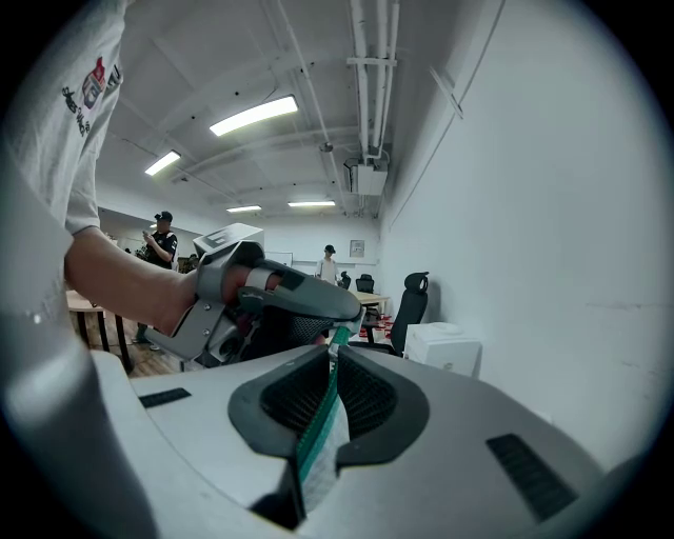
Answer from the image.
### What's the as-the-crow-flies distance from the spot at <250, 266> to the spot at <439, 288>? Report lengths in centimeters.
Around 128.0 cm, point to point.

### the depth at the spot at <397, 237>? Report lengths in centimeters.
It's 254.3 cm away.

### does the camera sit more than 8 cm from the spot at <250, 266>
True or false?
True.

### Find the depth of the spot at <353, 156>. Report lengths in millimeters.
It's about 2669 mm away.

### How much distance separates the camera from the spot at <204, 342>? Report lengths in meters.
I'd say 0.092 m.

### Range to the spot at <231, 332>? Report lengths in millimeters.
106 mm or so.

